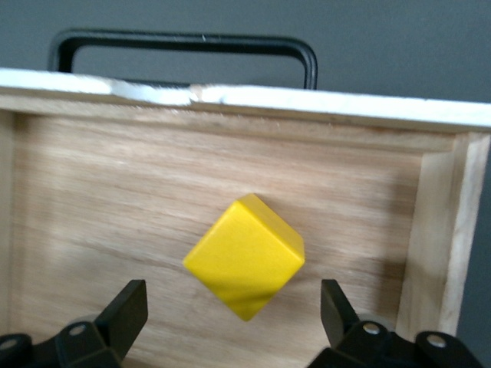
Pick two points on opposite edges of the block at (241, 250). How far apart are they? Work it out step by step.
Real span ≈ 4.8 cm
Opposite edges: (213, 224), (281, 287)
Span in pixels = sqrt((281 - 213)^2 + (287 - 224)^2) = 93 px
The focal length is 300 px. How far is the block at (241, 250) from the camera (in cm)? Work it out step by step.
Distance from the camera = focal length * real span / span in pixels = 300 * 4.8 / 93 = 15.5 cm
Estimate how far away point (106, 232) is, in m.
0.23
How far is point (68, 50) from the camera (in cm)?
18.4
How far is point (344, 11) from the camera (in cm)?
27.1
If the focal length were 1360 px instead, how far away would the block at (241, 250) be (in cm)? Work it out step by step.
Distance from the camera = focal length * real span / span in pixels = 1360 * 4.8 / 93 = 70.2 cm
